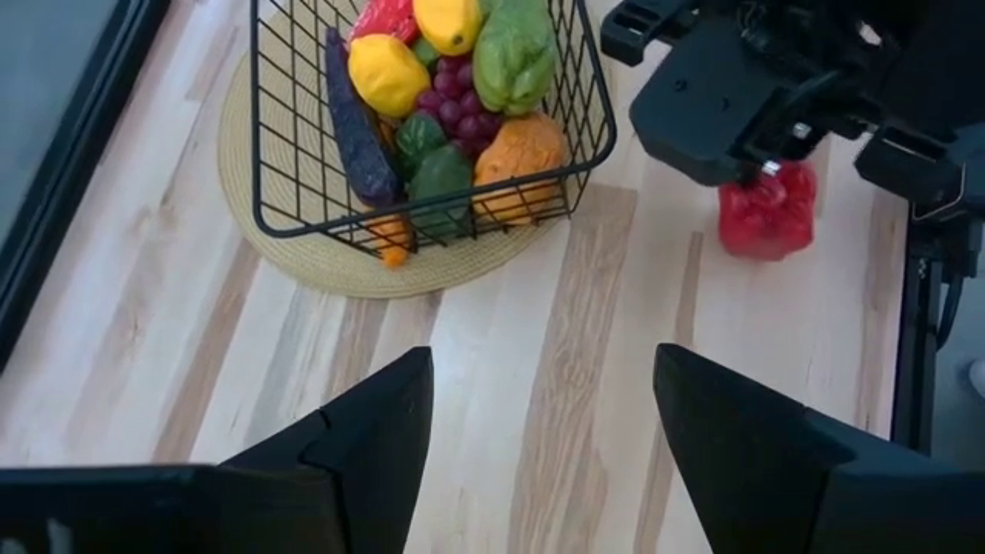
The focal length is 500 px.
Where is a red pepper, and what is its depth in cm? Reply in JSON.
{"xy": [767, 206], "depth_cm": 31.3}
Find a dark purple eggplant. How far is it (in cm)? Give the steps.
Position in the image: (374, 182)
Edges: (334, 127), (370, 112)
Size in the image = √((370 − 334)² + (127 − 112)²) = 39 px
True size ≈ 3.0 cm
Distance from the camera = focal length × true size ÷ size in the image = 500 × 3.0 ÷ 39 = 38.5 cm
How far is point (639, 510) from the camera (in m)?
0.336
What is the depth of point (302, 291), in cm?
42.7
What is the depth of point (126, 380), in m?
0.437
